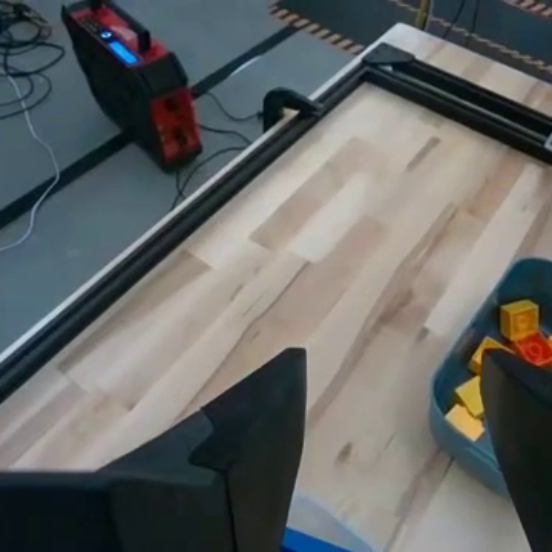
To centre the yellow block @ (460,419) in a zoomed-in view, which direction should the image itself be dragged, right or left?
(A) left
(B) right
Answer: A
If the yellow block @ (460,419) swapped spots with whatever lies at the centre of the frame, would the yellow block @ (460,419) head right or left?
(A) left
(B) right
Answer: A
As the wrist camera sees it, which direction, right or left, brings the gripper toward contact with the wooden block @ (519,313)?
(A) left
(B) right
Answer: B
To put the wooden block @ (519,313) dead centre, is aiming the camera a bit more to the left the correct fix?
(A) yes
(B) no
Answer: B
